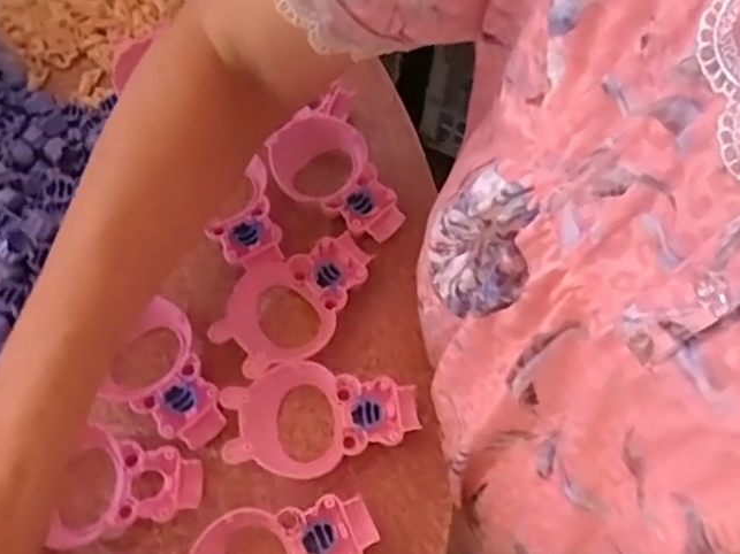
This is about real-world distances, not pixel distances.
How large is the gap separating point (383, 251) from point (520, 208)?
0.174 meters

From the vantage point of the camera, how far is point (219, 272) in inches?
16.37

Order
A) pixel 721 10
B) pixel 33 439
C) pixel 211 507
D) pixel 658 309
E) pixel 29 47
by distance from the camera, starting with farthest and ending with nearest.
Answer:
pixel 29 47
pixel 211 507
pixel 33 439
pixel 658 309
pixel 721 10

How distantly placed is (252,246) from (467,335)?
15.9 centimetres

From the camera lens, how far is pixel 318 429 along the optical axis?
14.93 inches

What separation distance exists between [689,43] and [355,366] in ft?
0.848

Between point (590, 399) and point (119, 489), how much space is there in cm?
24.2

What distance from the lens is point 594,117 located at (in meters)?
0.222

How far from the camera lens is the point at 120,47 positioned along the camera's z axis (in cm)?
45.8

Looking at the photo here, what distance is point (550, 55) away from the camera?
232mm

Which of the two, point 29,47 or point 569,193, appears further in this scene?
point 29,47

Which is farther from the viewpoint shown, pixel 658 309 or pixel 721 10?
pixel 658 309

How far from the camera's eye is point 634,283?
0.229 meters

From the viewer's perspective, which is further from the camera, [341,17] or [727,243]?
[341,17]

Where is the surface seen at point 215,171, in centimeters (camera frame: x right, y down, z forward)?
(-7.5, -5.1, 32.8)

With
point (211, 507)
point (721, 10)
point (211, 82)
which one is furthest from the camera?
point (211, 507)

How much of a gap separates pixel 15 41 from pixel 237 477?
34.9 centimetres

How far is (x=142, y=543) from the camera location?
355 mm

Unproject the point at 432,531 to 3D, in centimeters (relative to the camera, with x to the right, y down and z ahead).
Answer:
(3.2, 13.4, 35.9)

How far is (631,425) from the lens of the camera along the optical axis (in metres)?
0.257

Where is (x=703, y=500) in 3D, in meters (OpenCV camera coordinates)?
(0.113, 0.076, 0.236)

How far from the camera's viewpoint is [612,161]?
0.220 meters
